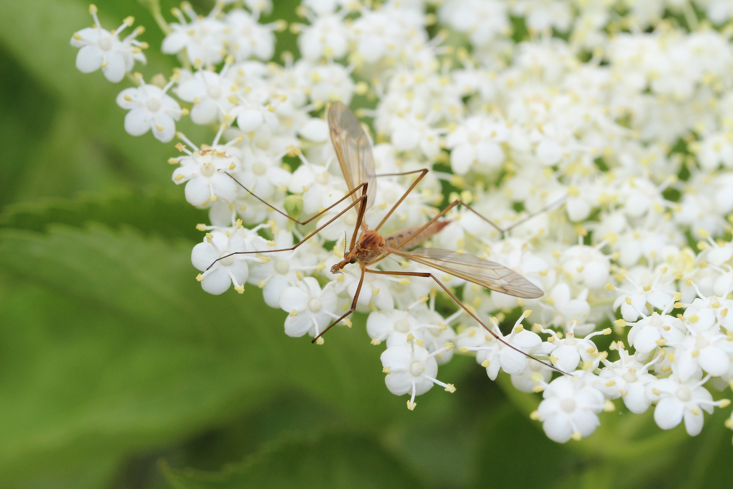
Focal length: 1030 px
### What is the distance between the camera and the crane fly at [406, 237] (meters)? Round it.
0.12 meters

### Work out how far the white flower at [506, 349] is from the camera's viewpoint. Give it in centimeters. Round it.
10 centimeters

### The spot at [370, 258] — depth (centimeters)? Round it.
12 centimeters

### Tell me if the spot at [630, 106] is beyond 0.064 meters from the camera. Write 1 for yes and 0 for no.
1

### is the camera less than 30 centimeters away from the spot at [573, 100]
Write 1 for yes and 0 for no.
1

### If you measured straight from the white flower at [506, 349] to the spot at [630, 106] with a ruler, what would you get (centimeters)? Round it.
5 centimeters

